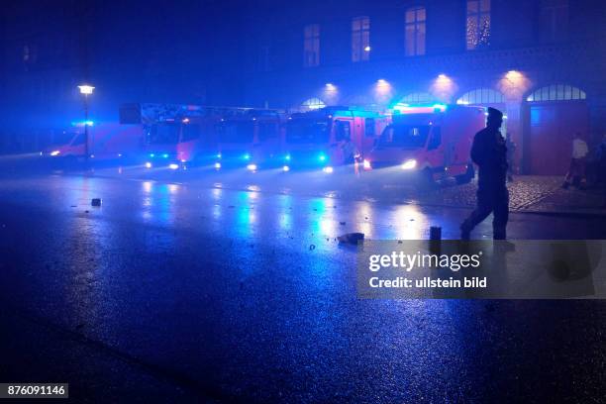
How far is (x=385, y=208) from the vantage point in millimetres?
14258

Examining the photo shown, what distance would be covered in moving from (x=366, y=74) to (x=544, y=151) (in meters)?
10.8

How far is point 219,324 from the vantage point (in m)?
5.56

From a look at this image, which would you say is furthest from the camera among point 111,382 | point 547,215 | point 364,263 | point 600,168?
point 600,168

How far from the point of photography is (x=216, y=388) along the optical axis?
413cm

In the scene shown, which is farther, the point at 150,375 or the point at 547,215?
the point at 547,215

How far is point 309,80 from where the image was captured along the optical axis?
34.7 m

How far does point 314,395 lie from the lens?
4.02 m

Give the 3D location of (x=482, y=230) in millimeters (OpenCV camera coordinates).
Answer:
(3390, 532, 10938)

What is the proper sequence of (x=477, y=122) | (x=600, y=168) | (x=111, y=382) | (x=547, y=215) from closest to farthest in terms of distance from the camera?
(x=111, y=382), (x=547, y=215), (x=600, y=168), (x=477, y=122)

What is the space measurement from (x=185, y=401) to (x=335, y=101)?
30.8m

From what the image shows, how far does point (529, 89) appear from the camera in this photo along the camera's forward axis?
26.8 m

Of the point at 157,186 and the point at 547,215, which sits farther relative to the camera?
the point at 157,186

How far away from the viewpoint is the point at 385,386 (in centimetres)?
414

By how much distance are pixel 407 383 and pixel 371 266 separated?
12.8 feet

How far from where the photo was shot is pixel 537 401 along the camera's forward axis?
387 centimetres

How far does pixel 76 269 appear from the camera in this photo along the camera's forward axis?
7871 millimetres

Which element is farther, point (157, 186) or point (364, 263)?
point (157, 186)

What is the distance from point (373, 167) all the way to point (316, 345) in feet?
48.4

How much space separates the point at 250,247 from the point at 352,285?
2.85 metres

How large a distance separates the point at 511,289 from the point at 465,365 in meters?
2.44

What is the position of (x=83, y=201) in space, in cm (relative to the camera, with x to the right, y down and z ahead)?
(-615, -1, 1625)

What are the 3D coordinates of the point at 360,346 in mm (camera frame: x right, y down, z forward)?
(496, 1233, 4961)
